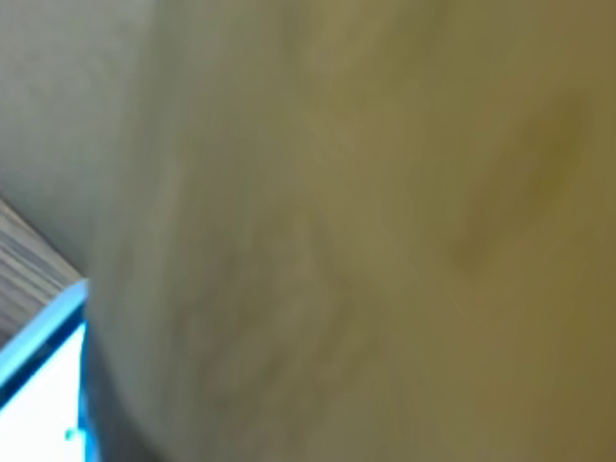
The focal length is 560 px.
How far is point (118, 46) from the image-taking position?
254 mm

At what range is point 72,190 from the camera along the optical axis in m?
0.31

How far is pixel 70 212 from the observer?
1.041 ft

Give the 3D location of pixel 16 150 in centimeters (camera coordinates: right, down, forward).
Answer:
(-15.2, -4.3, 30.8)

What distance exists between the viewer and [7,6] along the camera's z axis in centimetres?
26.4

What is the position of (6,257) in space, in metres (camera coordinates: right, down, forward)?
(-0.146, 0.013, 0.288)

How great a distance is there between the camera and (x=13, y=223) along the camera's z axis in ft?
0.98

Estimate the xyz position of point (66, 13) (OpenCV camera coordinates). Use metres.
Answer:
(-0.107, -0.097, 0.255)

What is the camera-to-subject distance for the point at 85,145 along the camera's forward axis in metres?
0.29

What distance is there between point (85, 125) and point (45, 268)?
0.08 meters

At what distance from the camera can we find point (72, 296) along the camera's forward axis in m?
0.21

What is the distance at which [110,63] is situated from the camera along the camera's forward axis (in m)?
0.26

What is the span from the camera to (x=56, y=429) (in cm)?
19.4
